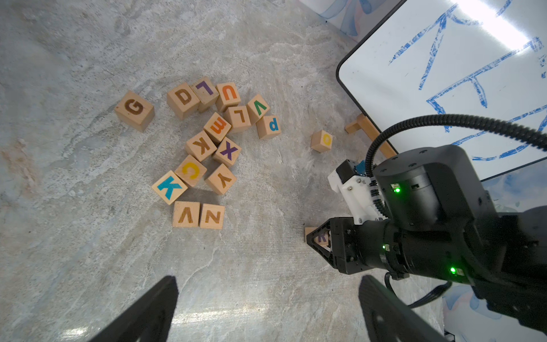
Input: Which one is deeper in the image, the white board at (439, 62) or the wooden block at (134, 109)?
Output: the white board
Input: For a 20 mm opening, is the light-wood letter block at (200, 147) narrow enough?
Output: no
